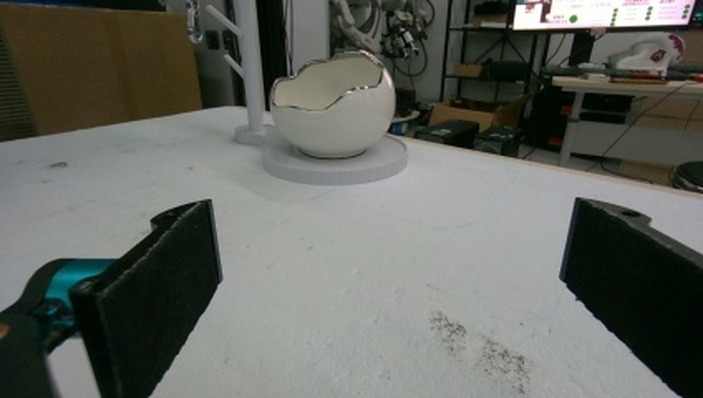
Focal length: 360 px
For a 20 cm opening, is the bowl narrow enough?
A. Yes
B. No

A.

